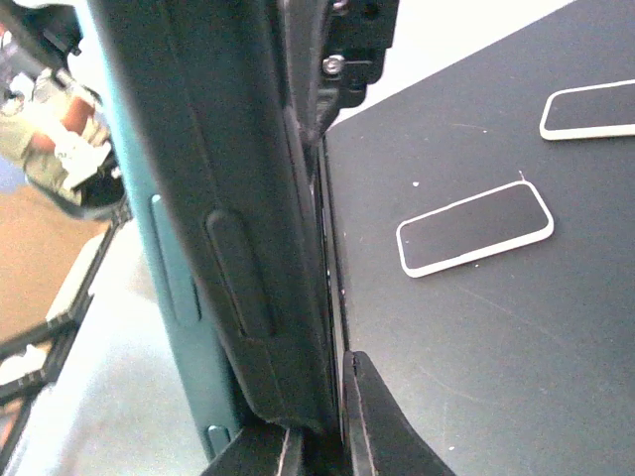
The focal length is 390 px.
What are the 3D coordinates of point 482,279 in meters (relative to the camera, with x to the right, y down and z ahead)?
(0.166, 0.039, 0.380)

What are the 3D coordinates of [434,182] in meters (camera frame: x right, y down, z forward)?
(0.154, -0.072, 0.497)

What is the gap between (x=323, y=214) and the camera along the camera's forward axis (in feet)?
1.881

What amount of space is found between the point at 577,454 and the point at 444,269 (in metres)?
0.190

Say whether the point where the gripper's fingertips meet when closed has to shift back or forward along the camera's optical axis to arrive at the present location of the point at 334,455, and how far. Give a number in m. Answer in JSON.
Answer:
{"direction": "back", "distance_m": 0.026}

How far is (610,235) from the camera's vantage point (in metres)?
0.343

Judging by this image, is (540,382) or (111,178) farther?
(111,178)

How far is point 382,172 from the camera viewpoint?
1.850 ft

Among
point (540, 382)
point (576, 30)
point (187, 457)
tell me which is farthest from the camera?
point (576, 30)

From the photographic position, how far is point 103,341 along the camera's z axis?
0.662 meters

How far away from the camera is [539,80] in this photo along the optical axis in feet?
1.690

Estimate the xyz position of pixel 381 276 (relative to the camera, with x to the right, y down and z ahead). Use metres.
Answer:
(0.078, 0.042, 0.447)

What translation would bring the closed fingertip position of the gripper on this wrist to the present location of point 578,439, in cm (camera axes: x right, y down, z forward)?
(18.3, 10.7, 17.3)

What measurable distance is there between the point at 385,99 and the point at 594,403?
55.4 cm

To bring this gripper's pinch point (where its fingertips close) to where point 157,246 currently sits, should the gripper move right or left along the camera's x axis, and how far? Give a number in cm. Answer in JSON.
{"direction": "left", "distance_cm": 2.5}

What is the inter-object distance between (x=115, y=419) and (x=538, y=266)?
0.551 m

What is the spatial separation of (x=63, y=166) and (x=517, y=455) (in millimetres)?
1553

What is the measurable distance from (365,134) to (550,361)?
0.451 metres

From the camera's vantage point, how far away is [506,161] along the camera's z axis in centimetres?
45.7

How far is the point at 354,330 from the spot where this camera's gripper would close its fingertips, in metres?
0.333

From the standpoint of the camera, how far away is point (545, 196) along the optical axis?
401 millimetres

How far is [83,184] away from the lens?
143.8 centimetres

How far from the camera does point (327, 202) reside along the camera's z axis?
0.584 meters

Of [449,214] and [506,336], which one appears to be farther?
[449,214]

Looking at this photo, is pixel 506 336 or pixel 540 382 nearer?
pixel 540 382

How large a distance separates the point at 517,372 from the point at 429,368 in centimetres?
7.3

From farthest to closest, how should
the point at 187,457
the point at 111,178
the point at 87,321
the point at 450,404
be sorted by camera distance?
the point at 111,178 → the point at 87,321 → the point at 187,457 → the point at 450,404
